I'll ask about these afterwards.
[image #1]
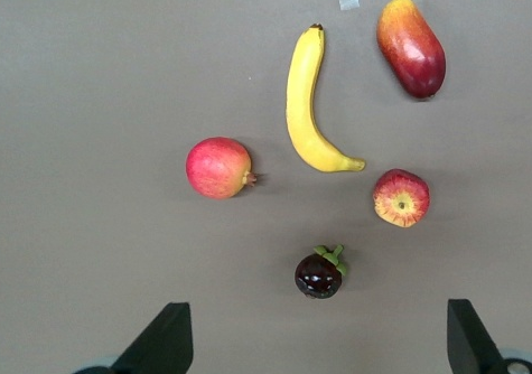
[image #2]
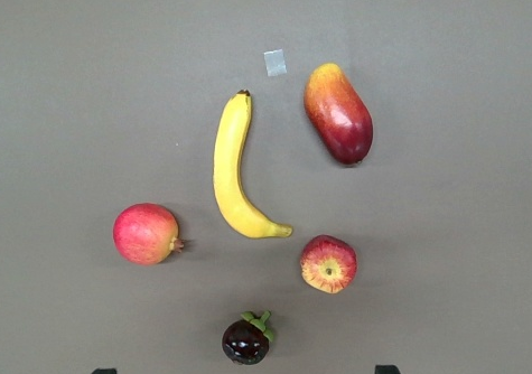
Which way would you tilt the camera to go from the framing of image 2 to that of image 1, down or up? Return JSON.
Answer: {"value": "down"}
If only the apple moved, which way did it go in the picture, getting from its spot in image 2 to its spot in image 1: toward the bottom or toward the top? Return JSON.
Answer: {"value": "toward the top"}
